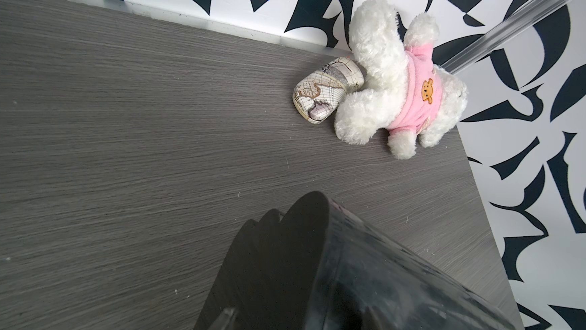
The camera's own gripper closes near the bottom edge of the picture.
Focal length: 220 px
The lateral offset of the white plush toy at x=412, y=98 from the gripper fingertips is 19.6 cm to the right.
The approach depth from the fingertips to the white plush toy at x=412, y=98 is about 34.6 cm.
